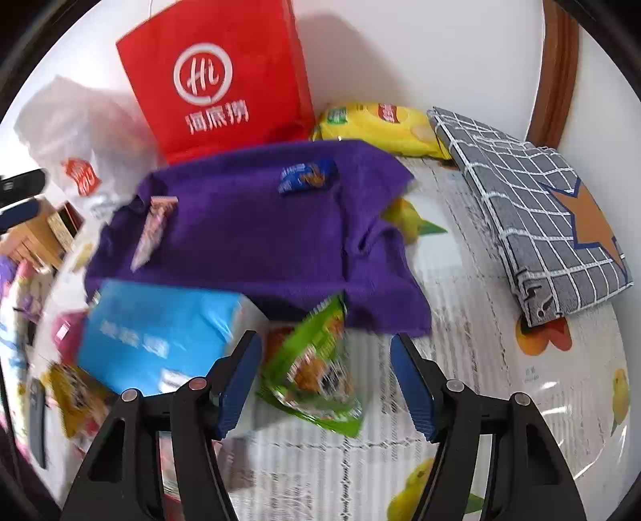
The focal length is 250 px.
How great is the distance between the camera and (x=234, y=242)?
0.755 ft

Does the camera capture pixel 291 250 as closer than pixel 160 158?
Yes

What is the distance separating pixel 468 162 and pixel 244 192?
0.838ft

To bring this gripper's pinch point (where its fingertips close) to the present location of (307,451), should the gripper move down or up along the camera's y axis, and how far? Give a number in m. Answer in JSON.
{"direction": "down", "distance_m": 0.079}

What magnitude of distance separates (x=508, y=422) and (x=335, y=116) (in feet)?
1.13

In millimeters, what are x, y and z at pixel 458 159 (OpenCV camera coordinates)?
(147, -125, 224)

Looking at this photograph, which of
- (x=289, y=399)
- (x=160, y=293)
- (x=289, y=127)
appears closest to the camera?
(x=289, y=399)

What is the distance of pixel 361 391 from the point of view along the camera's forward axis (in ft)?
0.49

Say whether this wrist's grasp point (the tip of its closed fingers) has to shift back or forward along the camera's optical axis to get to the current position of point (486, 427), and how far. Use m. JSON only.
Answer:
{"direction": "back", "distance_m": 0.071}

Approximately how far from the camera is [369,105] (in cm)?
29.6

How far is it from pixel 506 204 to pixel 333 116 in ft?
0.78

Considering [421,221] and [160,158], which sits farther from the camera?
[160,158]

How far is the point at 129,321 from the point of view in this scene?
12.5 cm

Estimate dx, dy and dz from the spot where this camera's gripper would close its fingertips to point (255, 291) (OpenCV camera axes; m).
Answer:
(-0.047, -0.024, 0.028)

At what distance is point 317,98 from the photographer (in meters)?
0.33

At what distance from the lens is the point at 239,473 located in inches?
4.71

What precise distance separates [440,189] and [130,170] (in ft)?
1.47

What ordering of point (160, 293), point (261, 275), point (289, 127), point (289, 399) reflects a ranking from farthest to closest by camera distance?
point (289, 127) → point (261, 275) → point (160, 293) → point (289, 399)

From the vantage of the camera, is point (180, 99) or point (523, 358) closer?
point (523, 358)

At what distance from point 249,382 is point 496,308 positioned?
0.19 metres

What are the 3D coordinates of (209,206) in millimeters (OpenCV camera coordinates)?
(-141, -80, 269)

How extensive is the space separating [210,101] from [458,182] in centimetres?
32.1

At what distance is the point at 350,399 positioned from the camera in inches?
5.30

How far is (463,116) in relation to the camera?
313 mm

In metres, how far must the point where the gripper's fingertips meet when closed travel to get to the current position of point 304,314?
0.04

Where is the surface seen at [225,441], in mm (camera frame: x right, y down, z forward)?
(-70, 119, 133)

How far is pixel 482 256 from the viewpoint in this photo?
195 millimetres
